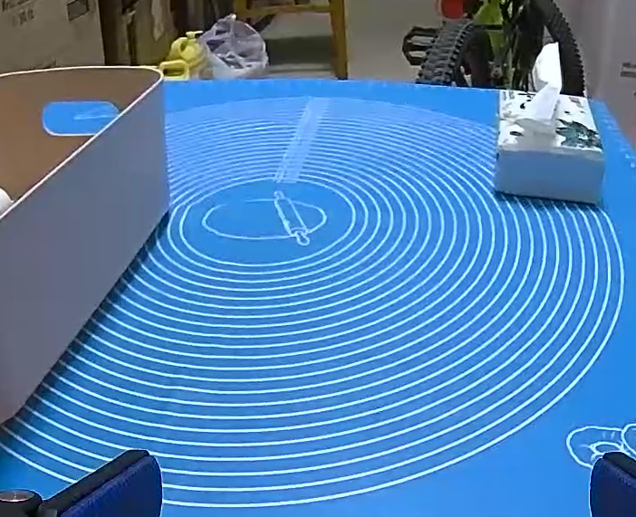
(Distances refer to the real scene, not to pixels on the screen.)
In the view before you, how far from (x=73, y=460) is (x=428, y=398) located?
0.633 ft

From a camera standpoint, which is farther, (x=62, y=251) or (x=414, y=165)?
(x=414, y=165)

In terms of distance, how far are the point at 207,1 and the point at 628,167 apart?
5.993 ft

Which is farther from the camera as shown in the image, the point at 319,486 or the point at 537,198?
the point at 537,198

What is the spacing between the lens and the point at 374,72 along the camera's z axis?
2.24m

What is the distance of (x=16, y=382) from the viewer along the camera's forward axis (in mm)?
337

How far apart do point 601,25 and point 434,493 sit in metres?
1.51

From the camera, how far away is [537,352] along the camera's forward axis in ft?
1.26

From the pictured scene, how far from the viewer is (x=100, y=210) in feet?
1.33

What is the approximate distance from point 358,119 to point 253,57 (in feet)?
4.50

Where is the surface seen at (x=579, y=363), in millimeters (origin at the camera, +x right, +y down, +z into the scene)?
(153, 61, 373)

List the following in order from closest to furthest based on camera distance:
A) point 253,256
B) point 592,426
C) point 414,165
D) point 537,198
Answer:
point 592,426, point 253,256, point 537,198, point 414,165

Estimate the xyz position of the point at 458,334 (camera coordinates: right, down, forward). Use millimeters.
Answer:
(84, 46, 400)

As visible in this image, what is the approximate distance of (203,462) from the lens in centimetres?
32.6

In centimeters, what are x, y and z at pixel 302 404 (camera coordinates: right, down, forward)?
(-0.9, 7.8, 35.8)

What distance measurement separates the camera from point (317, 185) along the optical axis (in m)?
0.57

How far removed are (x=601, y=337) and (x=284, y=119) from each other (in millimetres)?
422

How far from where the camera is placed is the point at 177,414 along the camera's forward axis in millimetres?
355

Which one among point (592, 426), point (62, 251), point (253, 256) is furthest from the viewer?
point (253, 256)

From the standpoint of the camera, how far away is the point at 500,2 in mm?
1135

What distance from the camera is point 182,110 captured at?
74.6cm

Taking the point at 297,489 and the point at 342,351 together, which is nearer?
the point at 297,489

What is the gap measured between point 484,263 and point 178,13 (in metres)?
1.70
